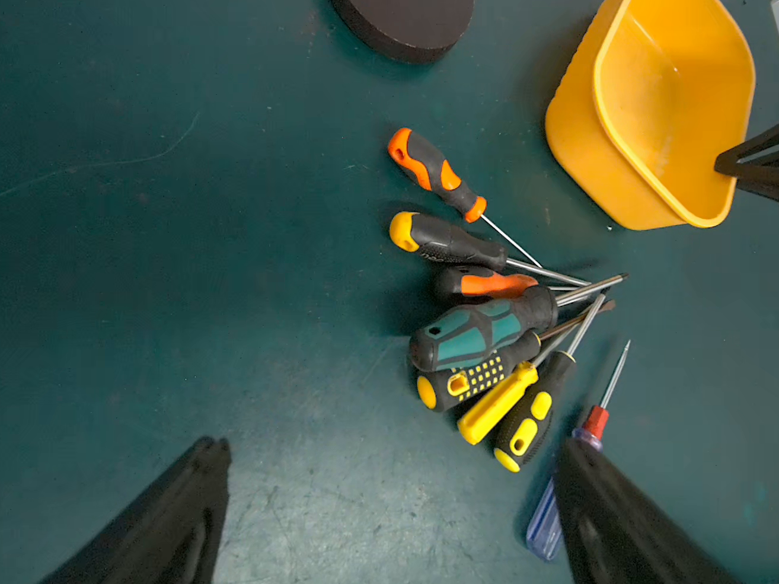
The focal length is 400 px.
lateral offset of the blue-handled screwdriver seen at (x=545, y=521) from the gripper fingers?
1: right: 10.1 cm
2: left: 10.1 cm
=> 1: right: 10.1 cm
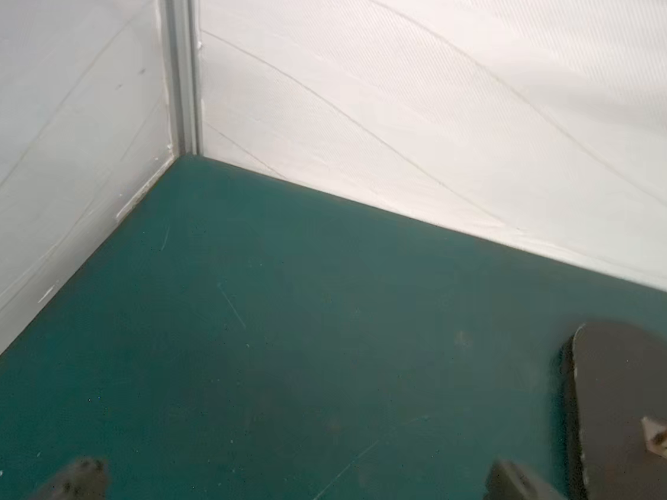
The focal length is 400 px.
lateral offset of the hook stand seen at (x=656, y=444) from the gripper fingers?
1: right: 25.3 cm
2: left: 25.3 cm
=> 1: right: 25.3 cm
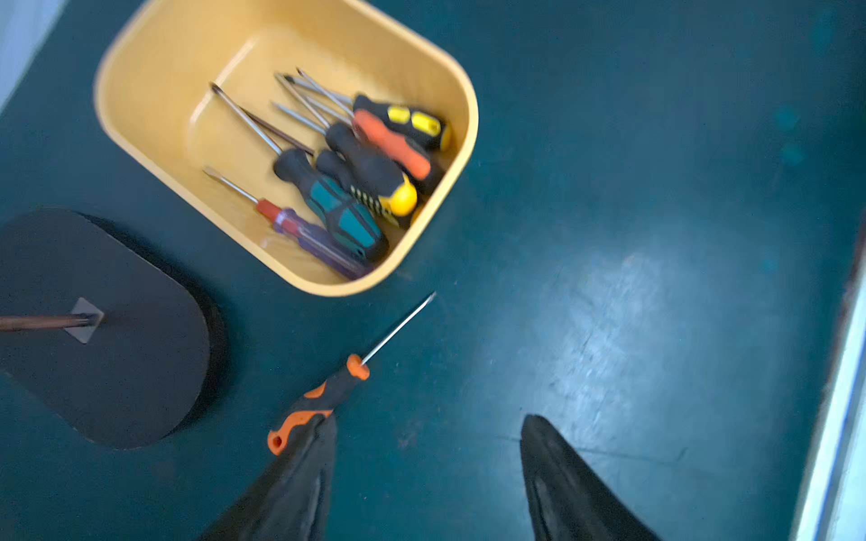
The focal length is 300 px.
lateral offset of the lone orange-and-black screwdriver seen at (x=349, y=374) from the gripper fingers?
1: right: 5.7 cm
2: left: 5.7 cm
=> 2: left: 5.7 cm
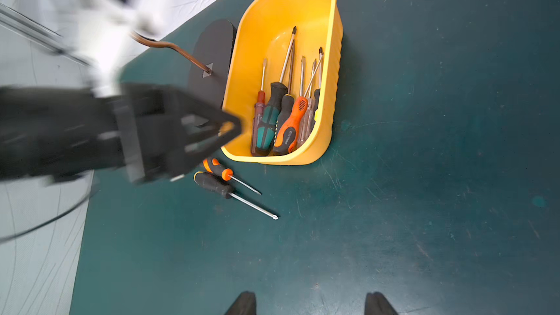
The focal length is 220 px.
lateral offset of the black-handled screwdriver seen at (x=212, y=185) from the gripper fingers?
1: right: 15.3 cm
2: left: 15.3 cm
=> 2: left: 15.3 cm
